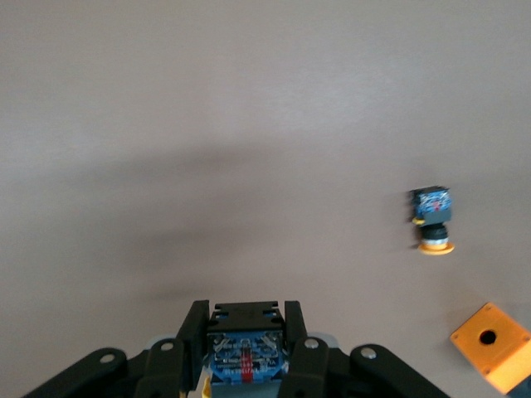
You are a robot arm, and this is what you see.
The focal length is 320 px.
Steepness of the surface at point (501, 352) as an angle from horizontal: 90°
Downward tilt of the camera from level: 78°
